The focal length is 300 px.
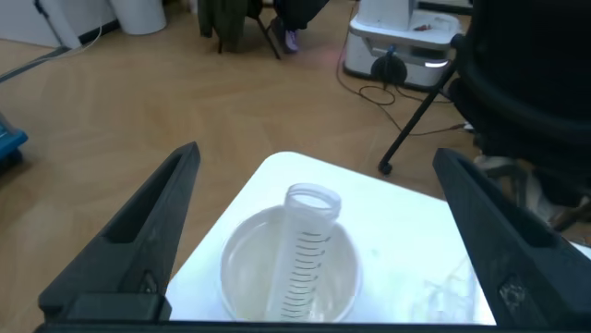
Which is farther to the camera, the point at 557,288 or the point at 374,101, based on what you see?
the point at 374,101

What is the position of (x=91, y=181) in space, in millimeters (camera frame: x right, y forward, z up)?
(-859, 1282, -70)

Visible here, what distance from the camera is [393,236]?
26.8cm

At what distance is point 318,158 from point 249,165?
30.5 cm

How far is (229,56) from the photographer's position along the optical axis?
6.687ft

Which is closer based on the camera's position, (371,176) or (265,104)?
(371,176)

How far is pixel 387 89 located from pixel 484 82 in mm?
941

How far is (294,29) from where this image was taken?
6.338 ft

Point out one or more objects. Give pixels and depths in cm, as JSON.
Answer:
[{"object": "paper cup", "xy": [242, 264], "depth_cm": 16.1}, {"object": "empty test tube", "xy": [305, 254], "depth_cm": 16.3}]

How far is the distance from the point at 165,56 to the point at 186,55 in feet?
0.48

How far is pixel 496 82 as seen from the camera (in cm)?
78.8

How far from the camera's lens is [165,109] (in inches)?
64.37

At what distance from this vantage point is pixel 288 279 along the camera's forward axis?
0.16m

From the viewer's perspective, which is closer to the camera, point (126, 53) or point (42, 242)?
point (42, 242)

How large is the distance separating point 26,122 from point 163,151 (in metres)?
0.85

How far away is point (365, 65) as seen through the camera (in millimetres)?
1745

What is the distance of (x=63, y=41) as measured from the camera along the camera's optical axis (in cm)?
219.9

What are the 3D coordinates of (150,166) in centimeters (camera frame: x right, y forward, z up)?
(-62.5, 133.5, -0.7)
